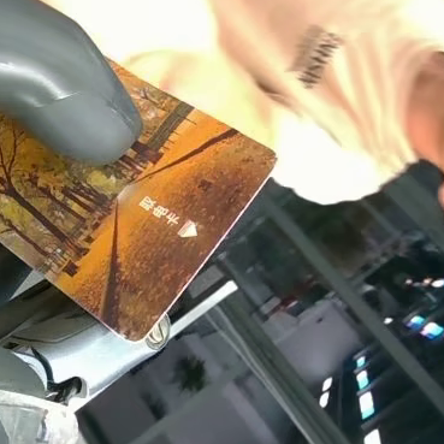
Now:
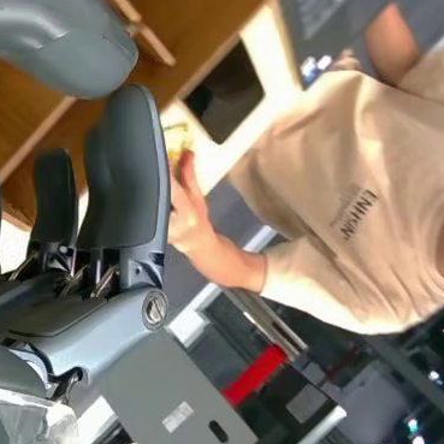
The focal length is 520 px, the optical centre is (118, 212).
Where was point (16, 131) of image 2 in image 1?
out of view
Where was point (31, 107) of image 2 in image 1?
out of view
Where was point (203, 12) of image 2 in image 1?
out of view
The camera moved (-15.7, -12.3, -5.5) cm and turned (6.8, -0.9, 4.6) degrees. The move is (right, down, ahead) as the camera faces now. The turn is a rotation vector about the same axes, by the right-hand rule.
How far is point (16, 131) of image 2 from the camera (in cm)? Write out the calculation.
In image 1: out of view, so can't triangulate
Depth ≈ 21.1 cm
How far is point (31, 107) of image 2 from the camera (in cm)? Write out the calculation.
In image 1: out of view, so can't triangulate
Depth ≈ 21.1 cm
